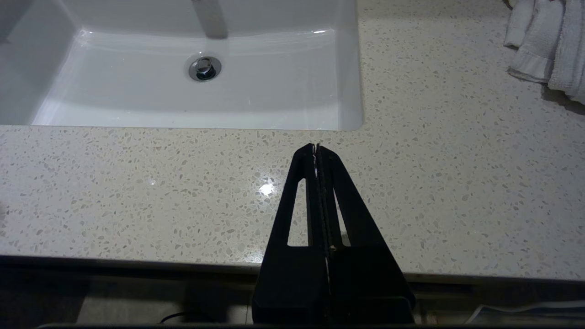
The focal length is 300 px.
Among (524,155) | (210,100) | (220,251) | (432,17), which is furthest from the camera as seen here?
(210,100)

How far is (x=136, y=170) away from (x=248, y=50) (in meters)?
0.32

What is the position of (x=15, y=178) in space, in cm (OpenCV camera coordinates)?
(-24.3, 1.1, 25.2)

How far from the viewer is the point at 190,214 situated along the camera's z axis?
22.3cm

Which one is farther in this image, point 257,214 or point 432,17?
point 432,17

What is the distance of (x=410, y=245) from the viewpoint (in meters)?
0.20

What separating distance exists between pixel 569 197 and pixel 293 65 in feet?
1.21

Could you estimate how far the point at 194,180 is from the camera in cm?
23.7

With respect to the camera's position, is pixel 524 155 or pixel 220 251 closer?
pixel 220 251

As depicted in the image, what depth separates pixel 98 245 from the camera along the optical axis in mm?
216

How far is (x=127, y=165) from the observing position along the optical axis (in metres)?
0.25

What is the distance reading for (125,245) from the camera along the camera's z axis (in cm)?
21.4

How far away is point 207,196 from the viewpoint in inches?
9.00

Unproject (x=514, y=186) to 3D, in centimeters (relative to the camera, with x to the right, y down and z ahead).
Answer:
(16.2, 1.6, 21.4)

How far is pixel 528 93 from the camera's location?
256 mm

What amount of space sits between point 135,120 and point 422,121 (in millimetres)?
399

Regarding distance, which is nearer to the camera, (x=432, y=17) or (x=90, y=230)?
(x=90, y=230)

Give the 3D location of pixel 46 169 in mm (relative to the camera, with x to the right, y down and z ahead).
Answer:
(-218, 3, 255)

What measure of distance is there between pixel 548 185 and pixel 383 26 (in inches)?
8.43

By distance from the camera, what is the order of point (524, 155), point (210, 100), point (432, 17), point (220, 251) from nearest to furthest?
point (220, 251)
point (524, 155)
point (432, 17)
point (210, 100)

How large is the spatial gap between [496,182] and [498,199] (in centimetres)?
1.4

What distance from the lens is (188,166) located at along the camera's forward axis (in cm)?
24.4

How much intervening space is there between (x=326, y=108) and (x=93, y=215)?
11.53 inches
